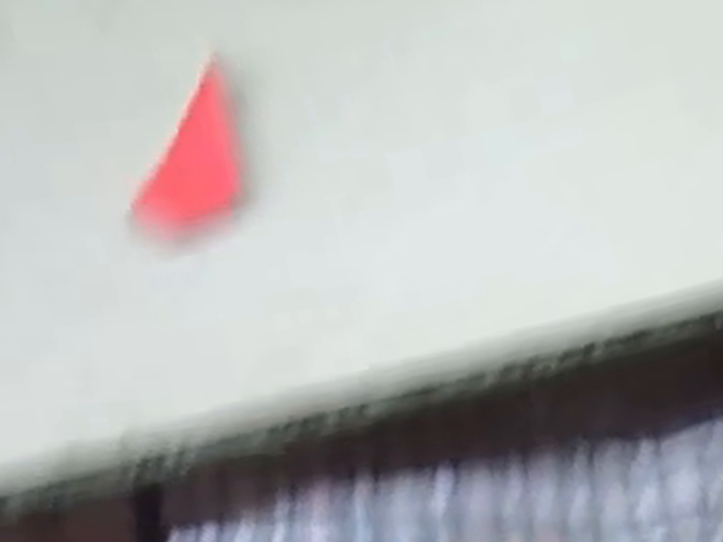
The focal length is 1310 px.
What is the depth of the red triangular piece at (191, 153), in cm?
26.3
